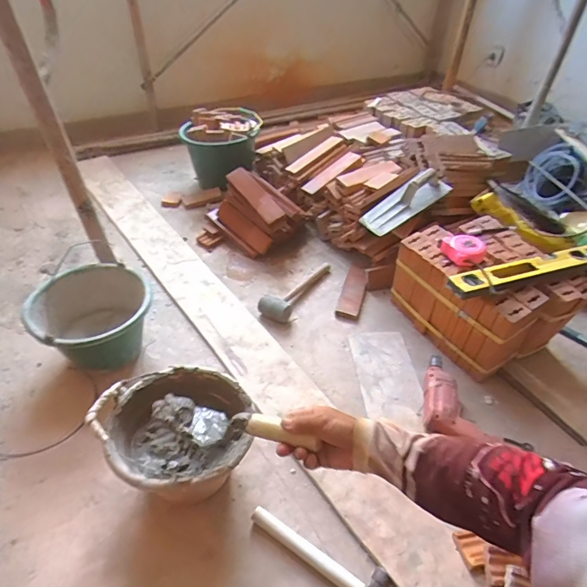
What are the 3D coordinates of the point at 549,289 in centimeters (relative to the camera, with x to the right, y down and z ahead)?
(57.2, -0.8, 93.9)

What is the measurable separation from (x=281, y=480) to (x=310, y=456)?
317mm

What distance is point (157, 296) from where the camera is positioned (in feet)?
3.990

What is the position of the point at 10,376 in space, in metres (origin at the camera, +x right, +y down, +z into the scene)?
(-0.681, 0.200, 1.011)

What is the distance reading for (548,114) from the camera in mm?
1773

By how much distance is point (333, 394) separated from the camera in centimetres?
102.1

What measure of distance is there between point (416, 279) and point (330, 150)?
0.650 m

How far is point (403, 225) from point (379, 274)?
0.532 ft

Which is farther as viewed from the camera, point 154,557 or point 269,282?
point 269,282

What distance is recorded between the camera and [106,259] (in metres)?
1.056

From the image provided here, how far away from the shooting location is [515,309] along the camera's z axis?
3.016 ft

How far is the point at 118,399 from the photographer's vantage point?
78.9 cm

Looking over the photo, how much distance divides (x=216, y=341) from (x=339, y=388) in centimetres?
34.2

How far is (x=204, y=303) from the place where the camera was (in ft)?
3.949

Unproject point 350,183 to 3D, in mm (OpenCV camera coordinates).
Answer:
(181, -351, 1349)

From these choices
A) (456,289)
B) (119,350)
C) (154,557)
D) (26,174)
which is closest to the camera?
(154,557)

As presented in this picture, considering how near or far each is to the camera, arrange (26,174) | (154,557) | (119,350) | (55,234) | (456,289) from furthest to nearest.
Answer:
(26,174) > (55,234) > (119,350) > (456,289) > (154,557)

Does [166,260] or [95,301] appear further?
[166,260]

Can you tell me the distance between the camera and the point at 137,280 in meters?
1.086

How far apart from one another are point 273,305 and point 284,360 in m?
0.176

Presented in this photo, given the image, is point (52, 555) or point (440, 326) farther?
point (440, 326)

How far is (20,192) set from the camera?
5.185 ft

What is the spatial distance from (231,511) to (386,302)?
2.318 ft
